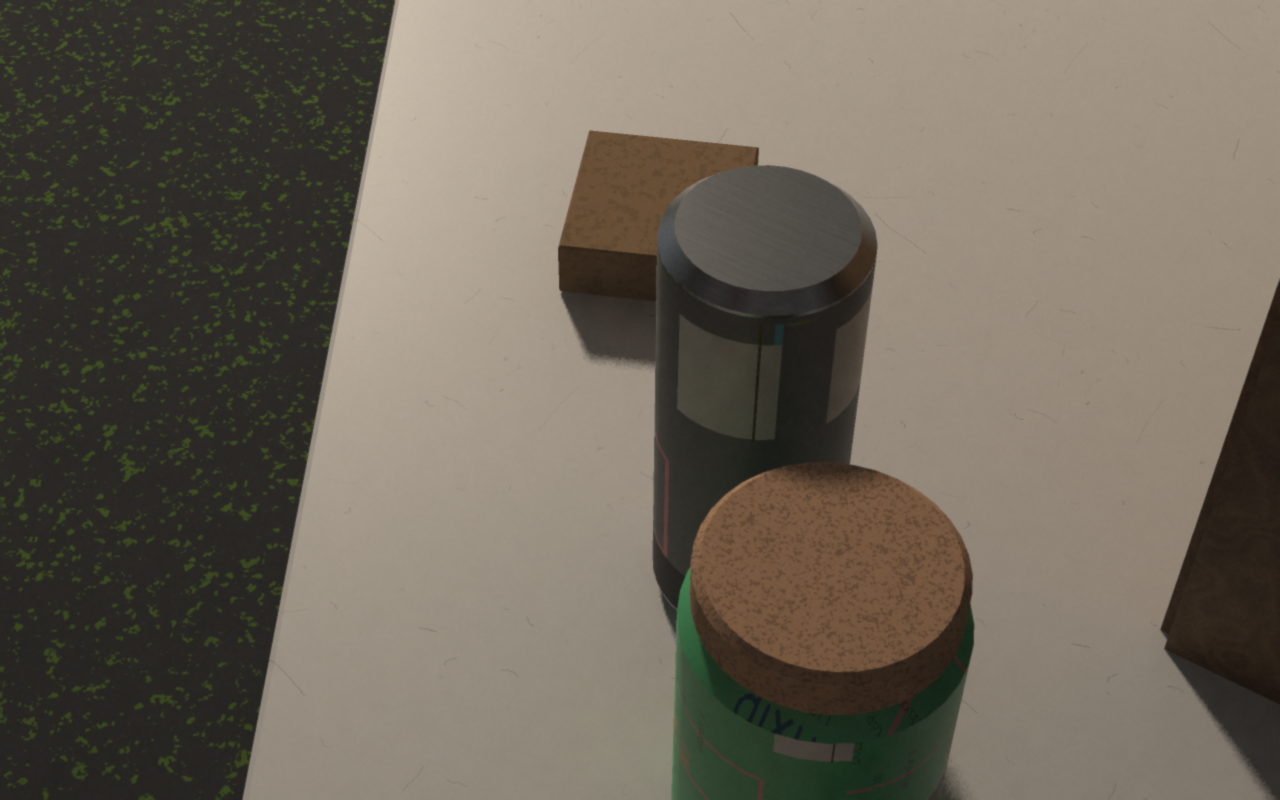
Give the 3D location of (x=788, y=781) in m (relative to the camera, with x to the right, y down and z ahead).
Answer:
(0.033, 0.084, 0.427)

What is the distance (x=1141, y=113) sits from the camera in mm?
705

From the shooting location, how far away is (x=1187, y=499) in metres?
0.580

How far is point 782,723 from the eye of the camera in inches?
16.32

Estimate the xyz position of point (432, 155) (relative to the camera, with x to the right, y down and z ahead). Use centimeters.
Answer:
(-7.4, -8.7, 68.7)

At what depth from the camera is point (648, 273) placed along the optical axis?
2.058 ft

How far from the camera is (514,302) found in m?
0.637

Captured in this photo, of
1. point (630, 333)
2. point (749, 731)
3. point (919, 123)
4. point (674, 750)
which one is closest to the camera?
point (749, 731)

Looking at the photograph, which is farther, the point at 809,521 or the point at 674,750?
the point at 674,750

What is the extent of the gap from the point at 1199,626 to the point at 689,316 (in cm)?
17.8

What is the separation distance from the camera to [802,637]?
0.408 meters

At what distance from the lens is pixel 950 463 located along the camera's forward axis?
590 mm

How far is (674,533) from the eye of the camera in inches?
20.59

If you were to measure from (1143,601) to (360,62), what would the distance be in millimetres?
1458

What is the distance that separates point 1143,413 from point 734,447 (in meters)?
0.181

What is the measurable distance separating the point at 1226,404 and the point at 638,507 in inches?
7.46

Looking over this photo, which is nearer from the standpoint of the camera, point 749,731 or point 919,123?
point 749,731
